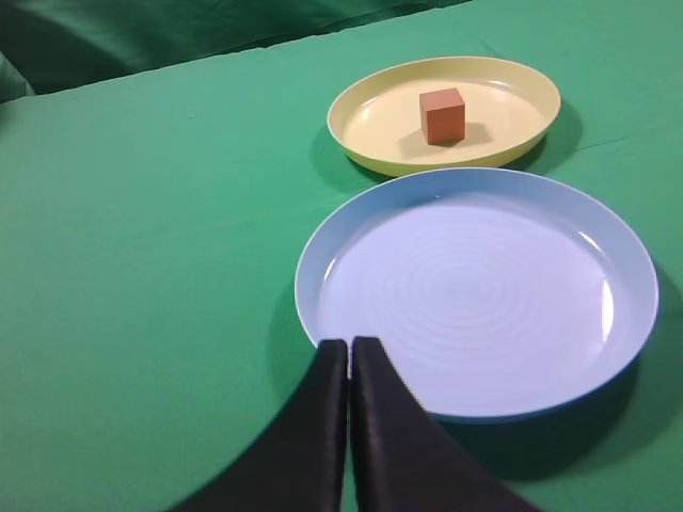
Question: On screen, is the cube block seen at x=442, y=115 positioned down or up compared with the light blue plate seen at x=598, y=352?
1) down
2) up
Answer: 2

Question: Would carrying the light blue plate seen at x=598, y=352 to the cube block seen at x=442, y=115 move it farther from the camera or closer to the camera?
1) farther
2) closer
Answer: 1

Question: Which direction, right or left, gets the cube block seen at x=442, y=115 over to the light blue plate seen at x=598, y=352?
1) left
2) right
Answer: 2

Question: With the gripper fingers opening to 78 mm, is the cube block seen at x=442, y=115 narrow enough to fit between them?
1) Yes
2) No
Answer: 1

